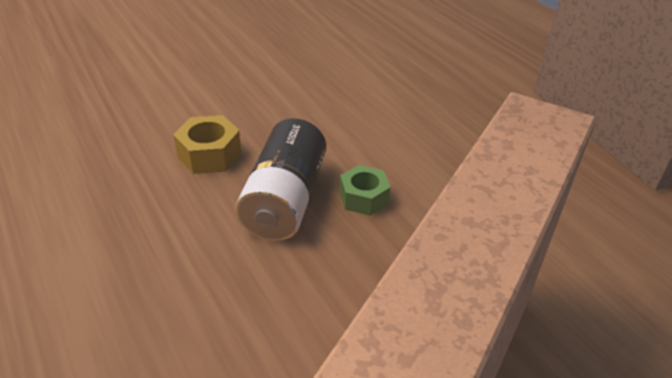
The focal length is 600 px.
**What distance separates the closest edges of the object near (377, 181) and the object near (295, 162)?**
9 millimetres

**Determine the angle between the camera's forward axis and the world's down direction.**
49°

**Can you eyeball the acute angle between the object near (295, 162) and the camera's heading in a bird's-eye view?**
10°

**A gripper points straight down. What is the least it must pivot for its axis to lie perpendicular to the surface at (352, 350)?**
0°

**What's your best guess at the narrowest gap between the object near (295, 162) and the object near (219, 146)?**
16 millimetres

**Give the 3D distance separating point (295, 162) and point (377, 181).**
39 millimetres

